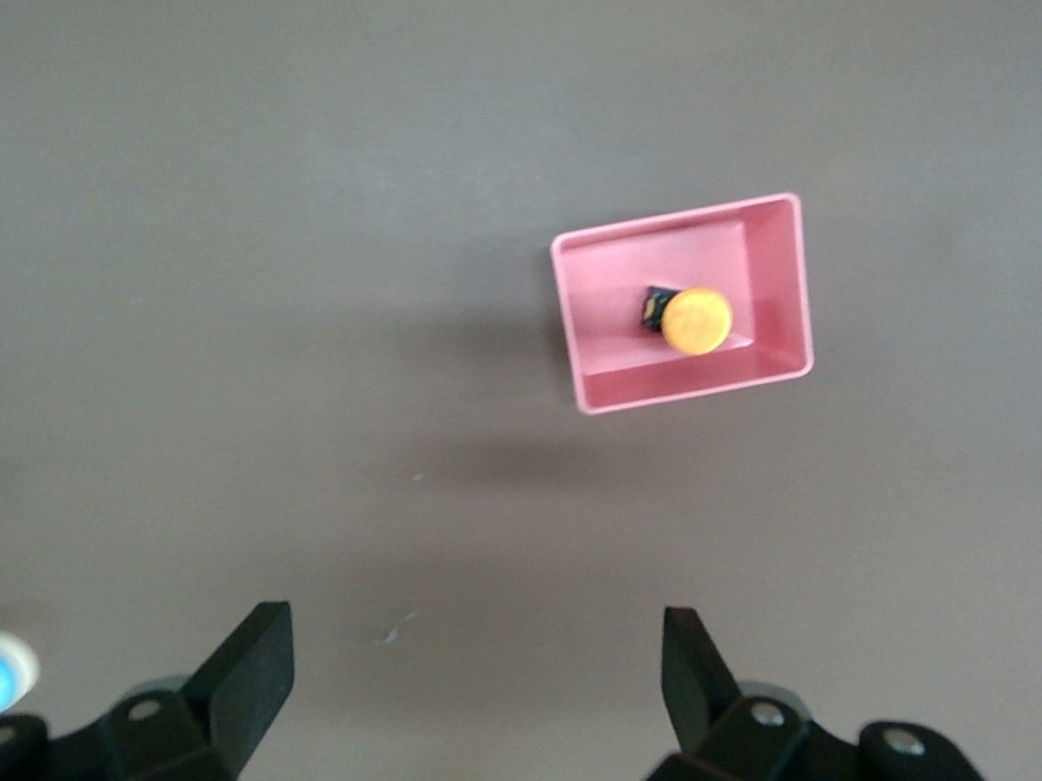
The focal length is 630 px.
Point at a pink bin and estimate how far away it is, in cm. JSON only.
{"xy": [739, 248], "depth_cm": 43.3}
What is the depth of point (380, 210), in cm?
42.4
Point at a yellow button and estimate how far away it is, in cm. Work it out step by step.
Position in the image: (696, 318)
Edges: (663, 321), (731, 321)
Size in pixels = 731 - 663 = 68 px
Real size ≈ 4.0 cm
Distance from the camera = focal length * real size / size in pixels = 630 * 4.0 / 68 = 37.1 cm
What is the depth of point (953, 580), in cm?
49.3
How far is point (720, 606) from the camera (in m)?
0.493
